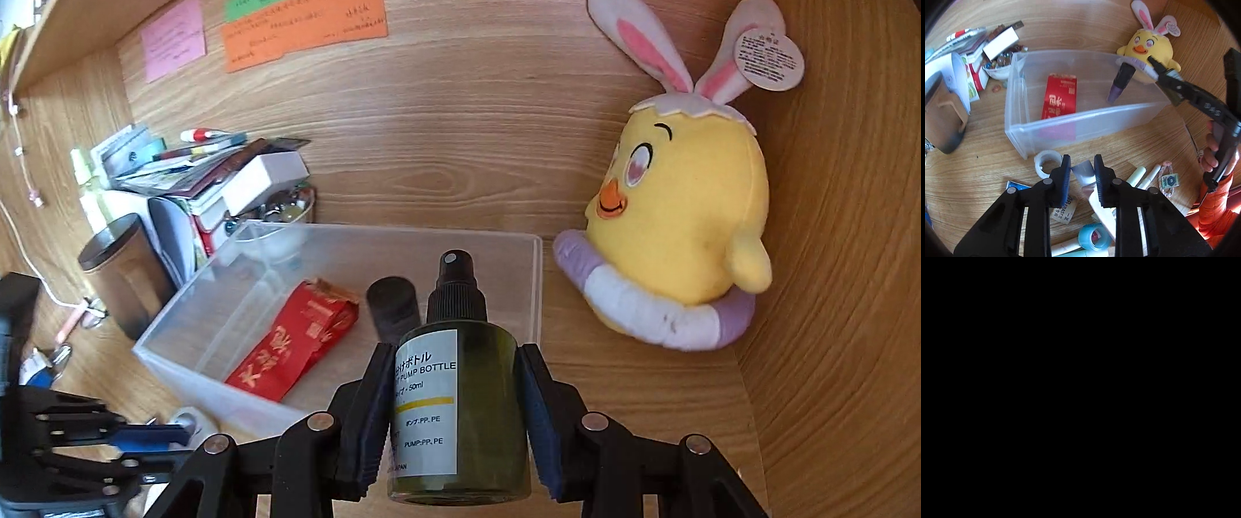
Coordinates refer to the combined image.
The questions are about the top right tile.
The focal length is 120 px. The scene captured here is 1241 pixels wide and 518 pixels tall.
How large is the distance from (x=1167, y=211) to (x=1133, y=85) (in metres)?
0.275

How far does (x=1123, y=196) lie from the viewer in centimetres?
6.2

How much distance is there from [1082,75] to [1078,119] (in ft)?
0.594

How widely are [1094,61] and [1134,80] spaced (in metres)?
0.105

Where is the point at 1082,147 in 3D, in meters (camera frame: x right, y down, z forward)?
(-0.001, 0.029, 0.183)

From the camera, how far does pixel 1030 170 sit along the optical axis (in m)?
0.146

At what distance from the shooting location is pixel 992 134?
0.513 feet

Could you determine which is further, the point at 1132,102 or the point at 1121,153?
the point at 1132,102

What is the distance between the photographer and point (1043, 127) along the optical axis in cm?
10.5

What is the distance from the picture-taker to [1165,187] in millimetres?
155

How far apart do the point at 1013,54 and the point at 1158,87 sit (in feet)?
0.923

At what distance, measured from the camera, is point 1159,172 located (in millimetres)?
177

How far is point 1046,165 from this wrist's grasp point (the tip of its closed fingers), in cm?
5.8

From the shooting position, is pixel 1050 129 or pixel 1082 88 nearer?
pixel 1050 129

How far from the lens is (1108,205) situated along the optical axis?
64 mm

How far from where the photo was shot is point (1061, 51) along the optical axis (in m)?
0.192

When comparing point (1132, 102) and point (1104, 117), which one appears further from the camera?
point (1132, 102)

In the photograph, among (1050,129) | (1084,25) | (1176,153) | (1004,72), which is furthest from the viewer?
(1084,25)

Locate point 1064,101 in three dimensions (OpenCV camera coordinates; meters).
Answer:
(-0.031, -0.044, 0.202)

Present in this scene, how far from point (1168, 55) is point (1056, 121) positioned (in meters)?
0.344

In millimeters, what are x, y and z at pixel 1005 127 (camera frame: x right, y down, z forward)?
(-66, 0, 88)

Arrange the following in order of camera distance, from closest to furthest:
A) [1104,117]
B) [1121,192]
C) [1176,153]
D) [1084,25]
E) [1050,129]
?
[1121,192] < [1050,129] < [1104,117] < [1176,153] < [1084,25]

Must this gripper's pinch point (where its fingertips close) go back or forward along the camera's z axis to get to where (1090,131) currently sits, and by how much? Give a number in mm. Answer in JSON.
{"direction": "forward", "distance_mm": 30}

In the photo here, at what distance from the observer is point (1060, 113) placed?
7.63 inches

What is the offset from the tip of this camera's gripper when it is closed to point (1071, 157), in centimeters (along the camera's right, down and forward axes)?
(-1.5, 0.8, 4.0)

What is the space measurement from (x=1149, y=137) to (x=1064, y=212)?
20.7 centimetres

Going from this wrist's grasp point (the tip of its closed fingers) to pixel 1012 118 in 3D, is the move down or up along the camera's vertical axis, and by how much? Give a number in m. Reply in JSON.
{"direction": "up", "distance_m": 0.043}
